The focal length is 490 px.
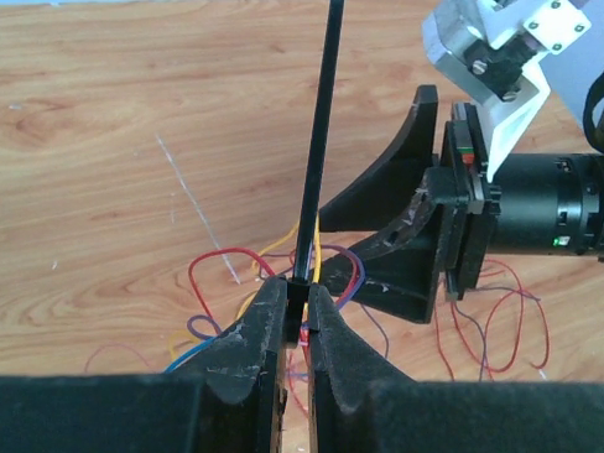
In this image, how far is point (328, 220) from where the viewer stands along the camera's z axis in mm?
331

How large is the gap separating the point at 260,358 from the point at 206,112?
0.44 meters

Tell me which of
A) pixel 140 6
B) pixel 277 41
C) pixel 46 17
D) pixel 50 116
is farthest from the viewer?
pixel 277 41

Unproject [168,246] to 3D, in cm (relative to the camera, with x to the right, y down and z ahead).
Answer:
(-11.4, 1.7, 41.2)

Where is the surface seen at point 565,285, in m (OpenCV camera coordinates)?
(0.287, 0.064, 0.525)

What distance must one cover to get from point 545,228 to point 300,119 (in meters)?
0.33

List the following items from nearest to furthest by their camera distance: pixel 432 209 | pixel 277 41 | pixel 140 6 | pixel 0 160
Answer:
pixel 432 209 → pixel 0 160 → pixel 140 6 → pixel 277 41

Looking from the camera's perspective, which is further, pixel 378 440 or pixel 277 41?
pixel 277 41

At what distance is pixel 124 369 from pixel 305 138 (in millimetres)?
289

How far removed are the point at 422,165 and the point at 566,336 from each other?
31.9 cm

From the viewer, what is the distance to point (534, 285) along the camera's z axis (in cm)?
51.2

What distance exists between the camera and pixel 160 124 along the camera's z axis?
469 millimetres

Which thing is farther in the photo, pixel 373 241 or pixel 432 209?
pixel 373 241

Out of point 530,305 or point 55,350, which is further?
point 530,305

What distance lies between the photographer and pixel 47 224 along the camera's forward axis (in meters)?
0.39

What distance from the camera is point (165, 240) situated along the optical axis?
1.358 feet

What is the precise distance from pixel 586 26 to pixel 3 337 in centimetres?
39.2

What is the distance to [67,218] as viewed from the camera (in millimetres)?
397

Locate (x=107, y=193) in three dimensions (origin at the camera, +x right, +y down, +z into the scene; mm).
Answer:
(-170, -29, 418)

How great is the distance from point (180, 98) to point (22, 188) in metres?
0.17

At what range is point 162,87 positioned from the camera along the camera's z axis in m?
0.49

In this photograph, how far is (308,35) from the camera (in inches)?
23.40

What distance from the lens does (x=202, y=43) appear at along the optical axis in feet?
1.76
